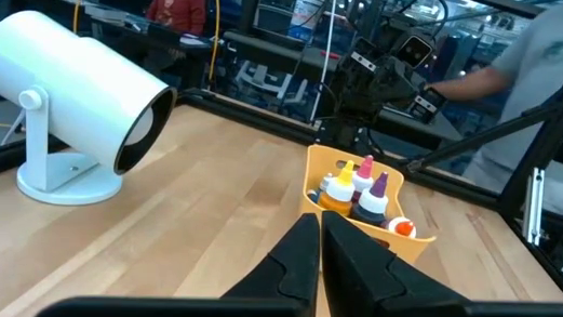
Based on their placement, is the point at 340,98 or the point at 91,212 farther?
the point at 340,98

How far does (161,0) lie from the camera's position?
7.974ft

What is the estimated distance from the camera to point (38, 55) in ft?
1.021

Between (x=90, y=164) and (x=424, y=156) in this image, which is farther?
(x=424, y=156)

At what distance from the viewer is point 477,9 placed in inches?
87.03

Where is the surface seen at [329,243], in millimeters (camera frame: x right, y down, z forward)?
(11, 20, 83)

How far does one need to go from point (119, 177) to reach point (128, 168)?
4.4 cm

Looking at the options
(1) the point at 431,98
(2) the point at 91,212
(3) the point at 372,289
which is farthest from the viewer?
(1) the point at 431,98

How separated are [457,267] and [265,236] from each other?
0.893 feet

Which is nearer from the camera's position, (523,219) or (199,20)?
(523,219)

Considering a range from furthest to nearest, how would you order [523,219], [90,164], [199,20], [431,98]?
1. [199,20]
2. [523,219]
3. [431,98]
4. [90,164]

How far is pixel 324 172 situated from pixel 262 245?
183 mm

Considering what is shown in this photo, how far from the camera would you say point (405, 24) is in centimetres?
55.4

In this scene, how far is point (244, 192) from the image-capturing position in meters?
0.493

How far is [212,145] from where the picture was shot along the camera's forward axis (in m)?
0.609

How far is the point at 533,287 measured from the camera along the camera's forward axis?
48.2 cm

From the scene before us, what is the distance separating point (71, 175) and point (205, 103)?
1.419ft

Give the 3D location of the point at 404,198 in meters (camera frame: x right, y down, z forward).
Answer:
(0.226, 0.074, 0.641)

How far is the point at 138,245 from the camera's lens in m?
0.333

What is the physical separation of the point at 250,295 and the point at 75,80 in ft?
1.064

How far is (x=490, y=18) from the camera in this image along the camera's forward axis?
226.3cm

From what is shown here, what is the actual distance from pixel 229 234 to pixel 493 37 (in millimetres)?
2532

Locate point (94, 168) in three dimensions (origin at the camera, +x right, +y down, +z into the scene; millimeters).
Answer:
(-221, 12, 409)
